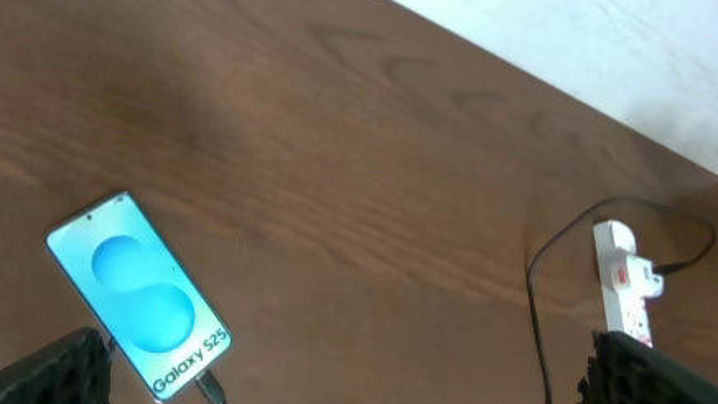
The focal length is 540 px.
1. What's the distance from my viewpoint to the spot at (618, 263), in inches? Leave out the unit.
27.3
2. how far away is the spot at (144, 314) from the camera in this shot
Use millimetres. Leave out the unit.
387
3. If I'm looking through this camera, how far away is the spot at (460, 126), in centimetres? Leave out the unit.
65.9
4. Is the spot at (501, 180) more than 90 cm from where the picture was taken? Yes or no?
No
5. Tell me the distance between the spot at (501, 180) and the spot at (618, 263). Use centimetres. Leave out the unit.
18.8
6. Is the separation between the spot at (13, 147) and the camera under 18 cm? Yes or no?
No
